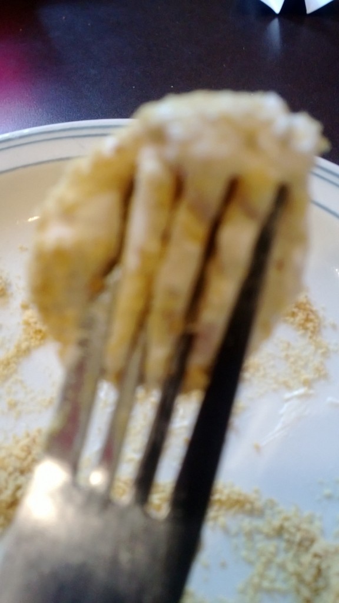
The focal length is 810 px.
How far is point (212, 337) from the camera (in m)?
0.104
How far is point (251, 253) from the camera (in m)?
0.094
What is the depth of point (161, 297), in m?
0.098
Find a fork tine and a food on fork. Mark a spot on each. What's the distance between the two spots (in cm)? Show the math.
Fork tine: pixel (223, 384), depth ~ 9.9 cm
Food on fork: pixel (175, 221), depth ~ 9.5 cm
Gap across the image ~ 2.0 cm
Depth gap = 9.9 - 9.5 = 0.4 cm
Straight-line distance = sqrt(gap across the image**2 + depth gap**2) = sqrt(2.0**2 + 0.4**2) = 2.0 cm
